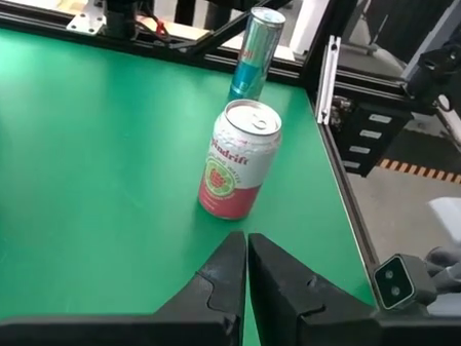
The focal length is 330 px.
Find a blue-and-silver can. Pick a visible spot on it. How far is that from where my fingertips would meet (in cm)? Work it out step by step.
Where the fingertips would meet: pixel (247, 246), depth ≈ 11.0 cm
Blue-and-silver can: pixel (267, 20), depth ≈ 47.2 cm
Ahead = object depth - fingertip depth = 47.2 - 11.0 = 36.2 cm
Right of the fingertips ≈ 6.3 cm
Down from the fingertips ≈ -25.9 cm
Distance = sqrt(ahead^2 + right^2 + down^2) = sqrt(36.2^2 + 6.3^2 + (-25.9)^2) = 45.0 cm
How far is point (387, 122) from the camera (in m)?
0.690
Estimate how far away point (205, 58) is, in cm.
60.8
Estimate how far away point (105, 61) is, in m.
0.555
